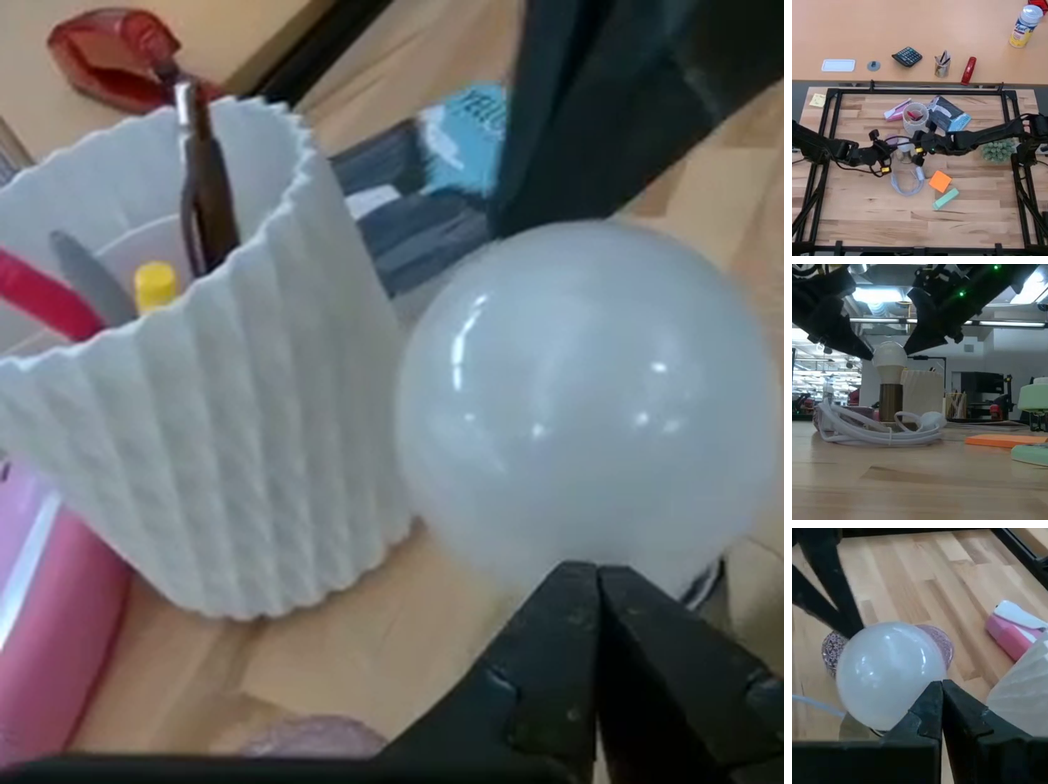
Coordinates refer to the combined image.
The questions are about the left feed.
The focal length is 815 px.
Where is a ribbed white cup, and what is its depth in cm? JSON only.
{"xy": [161, 377], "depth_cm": 18.3}
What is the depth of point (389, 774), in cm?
3.5
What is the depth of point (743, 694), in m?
0.068
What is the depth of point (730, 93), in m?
0.129
